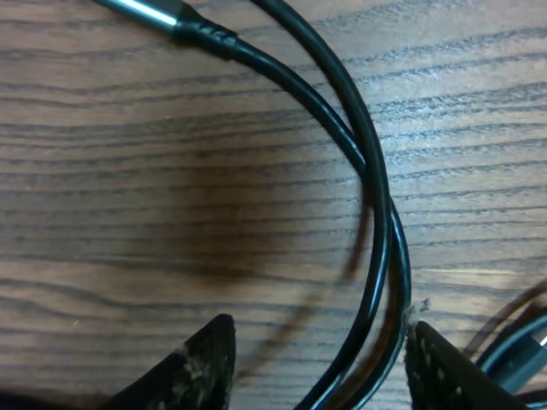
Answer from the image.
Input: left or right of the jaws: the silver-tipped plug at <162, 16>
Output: Left
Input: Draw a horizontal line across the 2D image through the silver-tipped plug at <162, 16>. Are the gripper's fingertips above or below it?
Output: Below
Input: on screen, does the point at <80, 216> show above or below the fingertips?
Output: Above
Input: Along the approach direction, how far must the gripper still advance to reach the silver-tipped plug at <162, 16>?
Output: 4.3 cm
